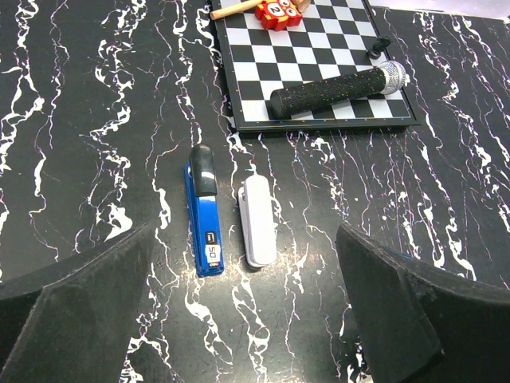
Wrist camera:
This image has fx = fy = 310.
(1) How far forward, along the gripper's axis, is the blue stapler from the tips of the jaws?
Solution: 12.4 centimetres
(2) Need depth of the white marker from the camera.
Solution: 36.2 centimetres
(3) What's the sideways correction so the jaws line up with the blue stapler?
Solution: left 4.9 centimetres
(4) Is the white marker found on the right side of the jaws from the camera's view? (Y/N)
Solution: Y
